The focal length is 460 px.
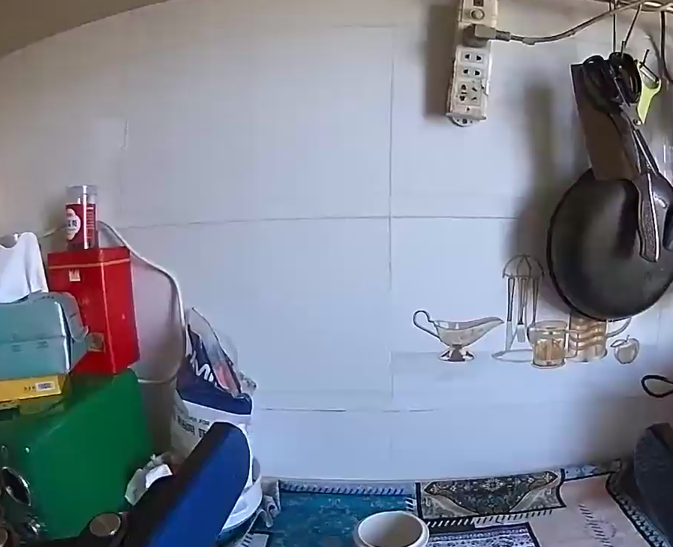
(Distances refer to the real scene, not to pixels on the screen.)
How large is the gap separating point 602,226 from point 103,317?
0.731 m

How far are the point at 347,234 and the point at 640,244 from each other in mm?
419

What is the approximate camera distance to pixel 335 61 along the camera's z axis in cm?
63.8

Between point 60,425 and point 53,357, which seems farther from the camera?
point 53,357

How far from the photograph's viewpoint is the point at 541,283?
635mm

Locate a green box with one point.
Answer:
(73, 458)

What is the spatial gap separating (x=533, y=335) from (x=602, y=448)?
25.5cm

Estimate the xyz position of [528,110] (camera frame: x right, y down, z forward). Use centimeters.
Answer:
(27.2, -24.5, 60.8)

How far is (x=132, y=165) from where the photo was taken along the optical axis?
27.57 inches

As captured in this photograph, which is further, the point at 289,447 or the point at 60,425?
the point at 289,447

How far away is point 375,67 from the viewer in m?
0.632

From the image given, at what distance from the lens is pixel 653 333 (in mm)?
618

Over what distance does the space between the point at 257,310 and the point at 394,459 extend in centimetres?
32.0

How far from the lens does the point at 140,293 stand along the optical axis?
72.1cm

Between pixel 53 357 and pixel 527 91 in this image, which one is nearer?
pixel 53 357

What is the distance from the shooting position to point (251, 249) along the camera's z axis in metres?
0.688

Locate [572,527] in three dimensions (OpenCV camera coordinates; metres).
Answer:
(0.345, 0.395, 0.562)

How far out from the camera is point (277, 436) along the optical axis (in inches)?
28.31
